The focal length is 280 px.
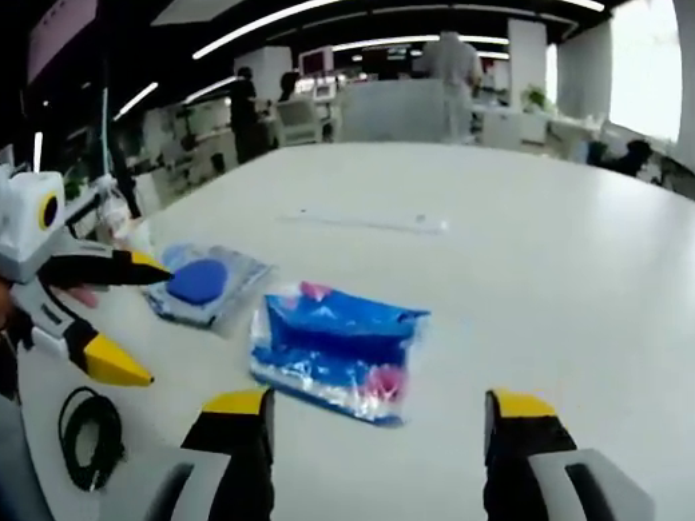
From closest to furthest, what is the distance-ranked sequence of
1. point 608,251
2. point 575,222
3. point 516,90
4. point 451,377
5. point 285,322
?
point 451,377 < point 285,322 < point 608,251 < point 575,222 < point 516,90

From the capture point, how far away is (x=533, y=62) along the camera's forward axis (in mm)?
3310

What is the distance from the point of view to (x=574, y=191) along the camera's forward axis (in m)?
0.45

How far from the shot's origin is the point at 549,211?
1.254 ft

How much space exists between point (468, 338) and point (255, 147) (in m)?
3.63

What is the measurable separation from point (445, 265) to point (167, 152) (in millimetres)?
5282

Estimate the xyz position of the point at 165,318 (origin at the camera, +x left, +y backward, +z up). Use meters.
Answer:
(0.225, -0.289, -0.068)

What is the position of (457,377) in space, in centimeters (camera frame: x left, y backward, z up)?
(-8.1, -18.7, -8.7)

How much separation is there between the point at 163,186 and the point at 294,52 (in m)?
3.74

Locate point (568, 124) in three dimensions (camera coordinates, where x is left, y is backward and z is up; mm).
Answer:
(-2207, -1986, 1431)

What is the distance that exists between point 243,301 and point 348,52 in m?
5.90

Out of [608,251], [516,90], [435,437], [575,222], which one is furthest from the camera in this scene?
[516,90]

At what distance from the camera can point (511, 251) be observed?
30.5 centimetres

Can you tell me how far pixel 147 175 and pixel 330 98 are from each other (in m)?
2.29

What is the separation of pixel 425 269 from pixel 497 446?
247mm

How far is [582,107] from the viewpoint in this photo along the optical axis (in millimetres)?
2972

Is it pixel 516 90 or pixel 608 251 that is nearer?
pixel 608 251

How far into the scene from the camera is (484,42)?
3.73 meters

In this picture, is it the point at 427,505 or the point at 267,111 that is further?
the point at 267,111

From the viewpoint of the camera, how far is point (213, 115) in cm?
460.5

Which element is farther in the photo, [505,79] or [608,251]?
[505,79]

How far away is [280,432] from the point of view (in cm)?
17.0

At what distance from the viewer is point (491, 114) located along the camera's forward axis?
2.25 m
